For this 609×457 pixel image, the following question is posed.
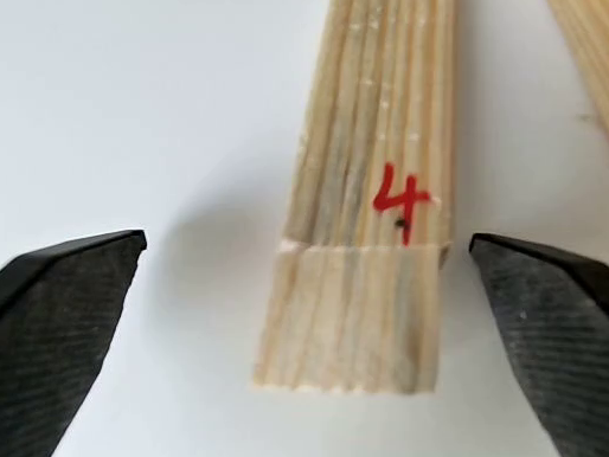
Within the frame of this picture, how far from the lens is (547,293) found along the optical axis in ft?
0.23

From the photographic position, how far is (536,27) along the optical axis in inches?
4.97

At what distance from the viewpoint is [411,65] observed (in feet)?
0.36

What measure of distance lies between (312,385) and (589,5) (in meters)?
0.14

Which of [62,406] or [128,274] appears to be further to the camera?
[128,274]

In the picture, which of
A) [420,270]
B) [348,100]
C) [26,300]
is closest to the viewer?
[26,300]

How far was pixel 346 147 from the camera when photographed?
0.310 ft

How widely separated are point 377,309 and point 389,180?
0.110 feet

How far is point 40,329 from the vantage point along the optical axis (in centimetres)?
6.3

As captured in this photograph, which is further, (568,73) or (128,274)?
(568,73)

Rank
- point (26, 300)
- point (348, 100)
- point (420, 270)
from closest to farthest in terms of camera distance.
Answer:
point (26, 300) < point (420, 270) < point (348, 100)

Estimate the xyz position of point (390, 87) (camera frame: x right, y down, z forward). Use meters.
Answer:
(0.025, -0.042, 0.107)

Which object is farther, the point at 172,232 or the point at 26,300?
the point at 172,232

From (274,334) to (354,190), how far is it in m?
0.04

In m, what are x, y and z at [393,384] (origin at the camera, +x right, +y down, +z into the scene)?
(0.019, 0.033, 0.077)

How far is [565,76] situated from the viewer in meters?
0.12

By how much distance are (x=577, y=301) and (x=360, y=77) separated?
80mm

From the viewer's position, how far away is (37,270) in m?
0.06

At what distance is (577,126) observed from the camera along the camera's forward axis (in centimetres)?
11.3

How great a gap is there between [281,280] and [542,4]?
137 mm

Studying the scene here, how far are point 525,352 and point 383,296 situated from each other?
3.1 centimetres

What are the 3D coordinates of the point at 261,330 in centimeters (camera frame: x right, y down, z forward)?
(-1.2, 2.7, 9.5)

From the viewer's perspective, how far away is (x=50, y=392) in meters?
0.07
